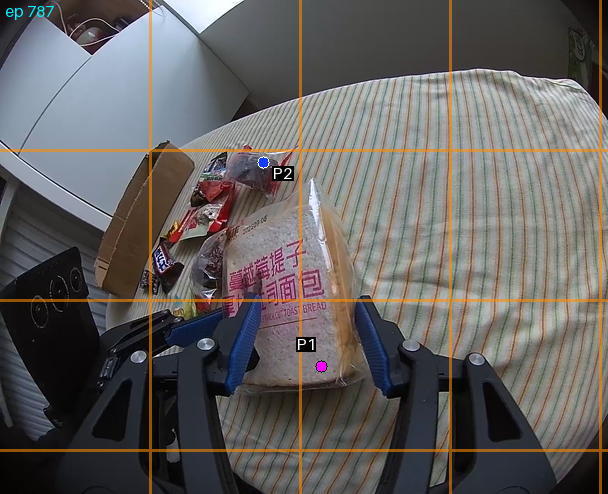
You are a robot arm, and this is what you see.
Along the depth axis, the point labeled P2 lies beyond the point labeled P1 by 11 centimeters.
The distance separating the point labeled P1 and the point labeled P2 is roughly 17 centimeters.
